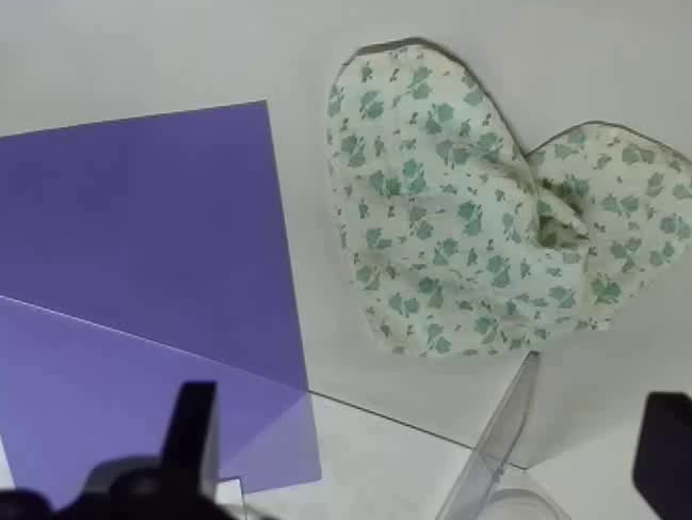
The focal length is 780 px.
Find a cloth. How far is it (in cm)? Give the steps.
Location: (501, 241)
Edge pixels: (328, 163), (636, 293)
Span in pixels = sqrt((636 - 328)^2 + (293 - 163)^2) = 334 px
Real span ≈ 27.8 cm
Depth = focal length * real span / span in pixels = 780 * 27.8 / 334 = 64.9 cm
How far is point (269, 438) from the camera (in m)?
0.670
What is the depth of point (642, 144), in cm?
61.3
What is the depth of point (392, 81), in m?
0.574
